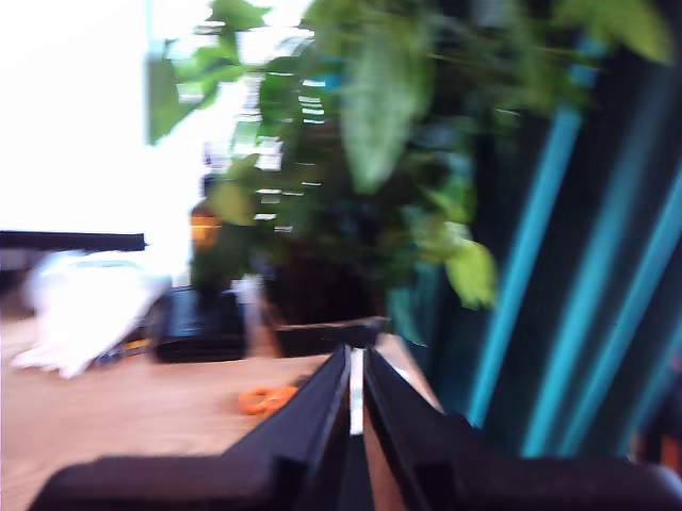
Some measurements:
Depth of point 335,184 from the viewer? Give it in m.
0.428
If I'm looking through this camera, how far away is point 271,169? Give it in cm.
43.4
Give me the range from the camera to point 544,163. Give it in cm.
57.3
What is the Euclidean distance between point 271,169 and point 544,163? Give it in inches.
13.1
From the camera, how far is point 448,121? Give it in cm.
44.0
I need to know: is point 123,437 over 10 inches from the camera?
yes
